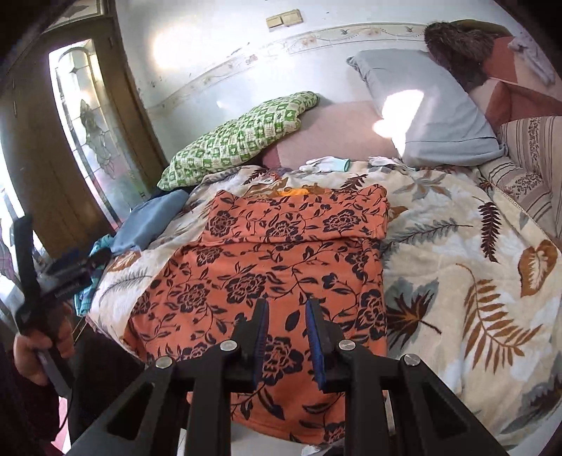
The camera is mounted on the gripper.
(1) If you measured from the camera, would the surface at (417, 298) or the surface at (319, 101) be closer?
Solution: The surface at (417, 298)
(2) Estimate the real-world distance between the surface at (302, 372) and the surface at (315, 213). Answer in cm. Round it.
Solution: 34 centimetres
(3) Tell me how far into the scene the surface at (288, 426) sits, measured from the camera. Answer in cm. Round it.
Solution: 19 centimetres
